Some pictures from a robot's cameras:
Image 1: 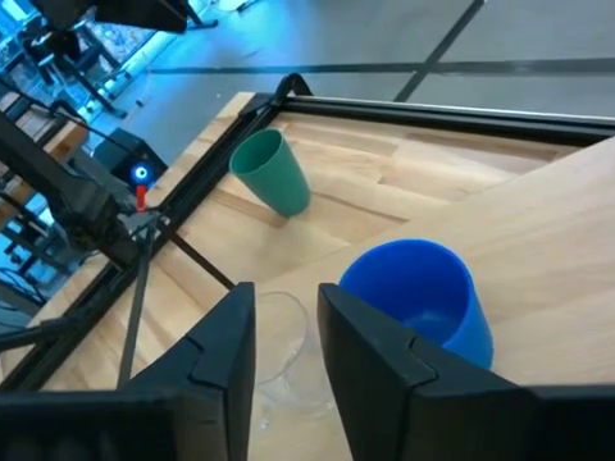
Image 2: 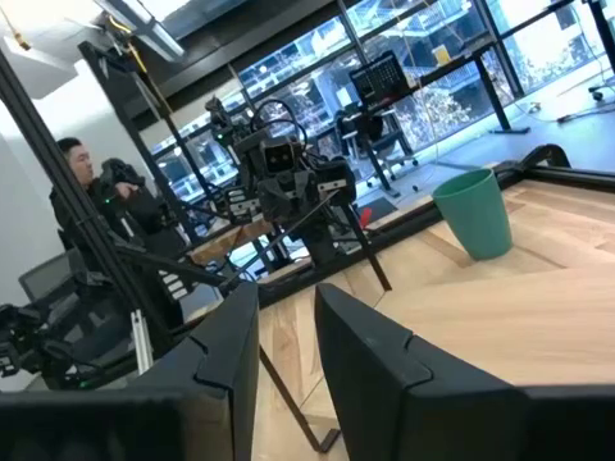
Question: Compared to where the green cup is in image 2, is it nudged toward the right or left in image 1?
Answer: left

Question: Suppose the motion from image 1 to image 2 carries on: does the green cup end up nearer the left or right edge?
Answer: right

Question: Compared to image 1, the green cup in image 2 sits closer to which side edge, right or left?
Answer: right

